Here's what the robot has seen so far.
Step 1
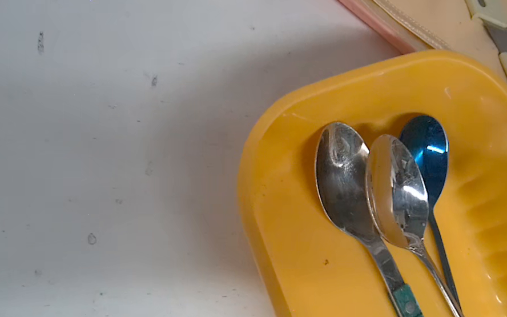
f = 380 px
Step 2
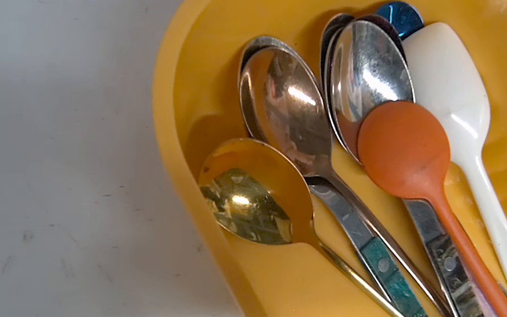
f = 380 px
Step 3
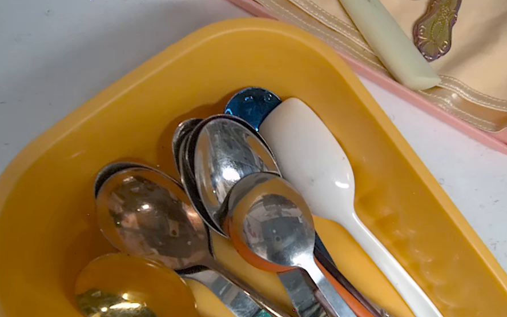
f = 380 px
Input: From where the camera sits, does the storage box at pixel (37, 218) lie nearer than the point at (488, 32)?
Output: Yes.
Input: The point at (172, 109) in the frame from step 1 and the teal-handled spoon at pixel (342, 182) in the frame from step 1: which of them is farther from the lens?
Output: point at (172, 109) in the frame from step 1
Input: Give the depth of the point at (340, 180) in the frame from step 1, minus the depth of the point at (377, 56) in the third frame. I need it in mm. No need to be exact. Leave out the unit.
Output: -37
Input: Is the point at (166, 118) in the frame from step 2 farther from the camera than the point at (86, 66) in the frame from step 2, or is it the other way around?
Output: point at (86, 66) in the frame from step 2
